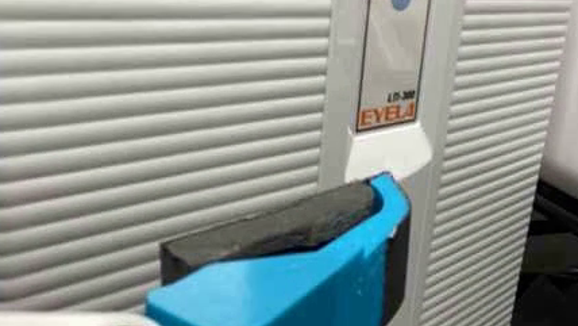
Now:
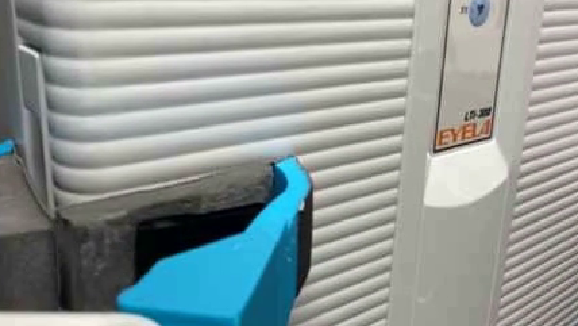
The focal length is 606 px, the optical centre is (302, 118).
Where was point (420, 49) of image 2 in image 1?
[340, 30]
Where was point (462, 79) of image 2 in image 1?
[385, 60]
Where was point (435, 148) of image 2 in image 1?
[357, 127]
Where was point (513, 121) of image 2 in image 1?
[437, 104]
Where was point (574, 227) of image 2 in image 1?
[502, 212]
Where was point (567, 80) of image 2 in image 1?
[493, 67]
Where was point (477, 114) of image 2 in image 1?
[401, 96]
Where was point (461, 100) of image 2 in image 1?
[384, 82]
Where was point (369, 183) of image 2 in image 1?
[289, 159]
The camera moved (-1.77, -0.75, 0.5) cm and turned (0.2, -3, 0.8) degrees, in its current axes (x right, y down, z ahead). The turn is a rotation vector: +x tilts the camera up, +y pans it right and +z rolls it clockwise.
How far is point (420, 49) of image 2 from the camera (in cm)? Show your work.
Same point in image 1: (340, 30)
Lens distortion: small
Without the rotation = (340, 30) rotated by (-0.2, 3, -0.8) degrees = (371, 31)
Parallax in x = 371 − 420 = -49 px
Pixels from centre = 371 − 302 = 69 px
Depth = (focal length × move right − pixels from centre × move ahead) / parallax = (606 × (-1.77) − 69 × 0.5) / (-49) = (-1072.62 − 34.5) / (-49) = -1107.12 / (-49) = 22.6 cm
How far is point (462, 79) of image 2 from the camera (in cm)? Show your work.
Same point in image 1: (385, 60)
Lens distortion: small
Without the rotation = (385, 60) rotated by (-0.2, 3, -0.8) degrees = (417, 60)
Parallax in x = 417 − 462 = -45 px
Pixels from centre = 417 − 302 = 115 px
Depth = (focal length × move right − pixels from centre × move ahead) / parallax = (606 × (-1.77) − 115 × 0.5) / (-45) = (-1072.62 − 57.5) / (-45) = -1130.12 / (-45) = 25.1 cm
